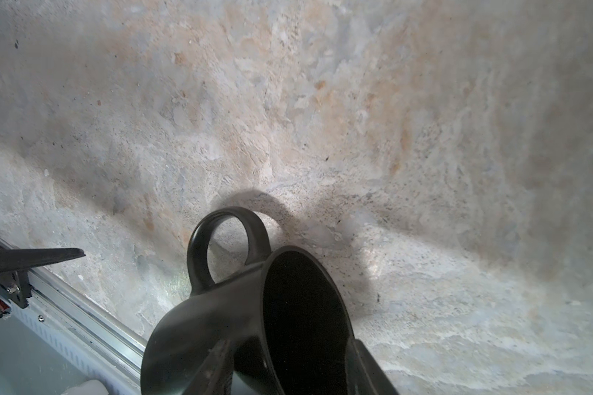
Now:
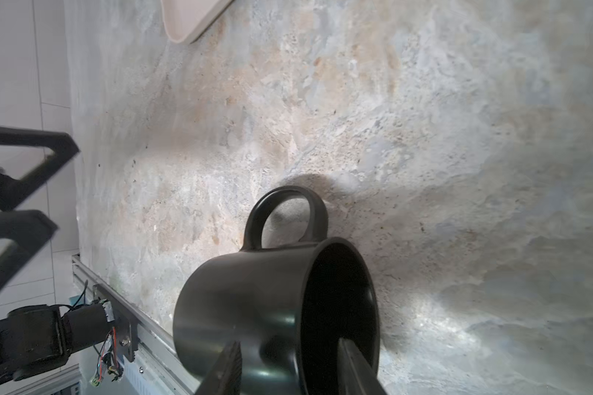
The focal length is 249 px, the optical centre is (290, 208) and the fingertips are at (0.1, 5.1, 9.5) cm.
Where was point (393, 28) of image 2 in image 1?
[419, 103]
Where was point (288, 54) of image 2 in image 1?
[283, 47]
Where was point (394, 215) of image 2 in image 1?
[358, 281]
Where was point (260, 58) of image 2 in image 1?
[239, 26]
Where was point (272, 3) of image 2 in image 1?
out of view
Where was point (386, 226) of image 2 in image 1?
[348, 286]
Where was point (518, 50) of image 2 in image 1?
[513, 199]
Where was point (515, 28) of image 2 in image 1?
[520, 179]
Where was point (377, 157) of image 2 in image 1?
[358, 227]
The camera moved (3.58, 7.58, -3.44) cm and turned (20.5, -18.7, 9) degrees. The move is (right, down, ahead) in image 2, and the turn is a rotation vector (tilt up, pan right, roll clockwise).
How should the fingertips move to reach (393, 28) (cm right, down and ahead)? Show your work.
Same point in image 1: (419, 103)
Lens distortion: small
Corrected for the turn = (419, 103) rotated by (-20.5, 18.7, -9) degrees = (509, 158)
Parallax in y = 158 − 28 = 130 px
Pixels from centre = 158 − 208 = -50 px
Depth = (focal length × move down − pixels from centre × move ahead) / parallax = (249 × 7.58 − (-50) × (-3.44)) / 130 = (1887.42 − 172) / 130 = 1715.42 / 130 = 13.2 cm
Right of the camera ≈ 5.5 cm
Down from the camera ≈ -9.0 cm
From the fingertips = (right, down, depth) − fingertips = (5.5, -9.0, 13.2) − (0.1, 5.1, 9.5) = (5.4, -14.1, 3.7) cm
Between the fingers? no
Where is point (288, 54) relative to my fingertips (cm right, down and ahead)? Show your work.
Same point in image 1: (283, 47)
Lens distortion: small
Corrected for the turn = (283, 47) rotated by (-20.5, 18.7, -9) degrees = (346, 147)
Parallax in y = 147 − 54 = 93 px
Pixels from centre = 147 − 208 = -61 px
Depth = (focal length × move down − pixels from centre × move ahead) / parallax = (249 × 7.58 − (-61) × (-3.44)) / 93 = (1887.42 − 209.84) / 93 = 1677.58 / 93 = 18.0 cm
Right of the camera ≈ -0.1 cm
Down from the camera ≈ -10.4 cm
From the fingertips = (right, down, depth) − fingertips = (-0.1, -10.4, 18.0) − (0.1, 5.1, 9.5) = (-0.2, -15.5, 8.5) cm
Between the fingers? no
